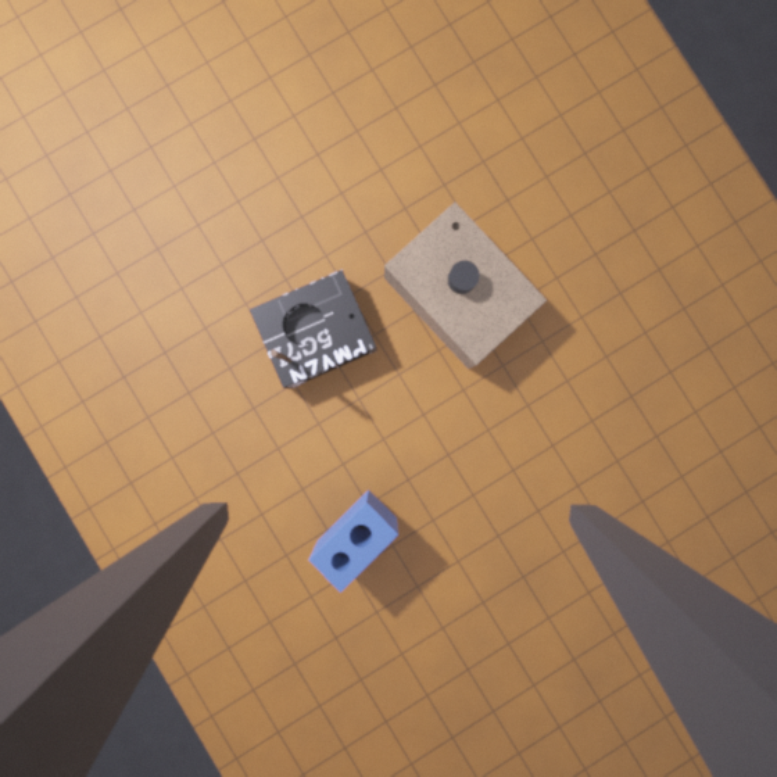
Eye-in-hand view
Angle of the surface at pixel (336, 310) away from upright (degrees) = 90 deg
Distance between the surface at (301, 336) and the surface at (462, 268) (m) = 0.139 m
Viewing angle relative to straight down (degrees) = 2 deg
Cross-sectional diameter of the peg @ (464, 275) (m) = 0.023 m
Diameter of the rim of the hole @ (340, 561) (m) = 0.014 m
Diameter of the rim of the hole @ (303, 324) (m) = 0.035 m
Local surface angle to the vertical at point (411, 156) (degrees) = 90 deg
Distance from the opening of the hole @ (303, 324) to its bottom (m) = 0.010 m
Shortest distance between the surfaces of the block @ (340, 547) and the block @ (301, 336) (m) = 0.106 m
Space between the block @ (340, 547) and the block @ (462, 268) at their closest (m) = 0.134 m
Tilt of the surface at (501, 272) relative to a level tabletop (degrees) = 0 deg
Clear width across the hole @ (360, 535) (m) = 0.017 m
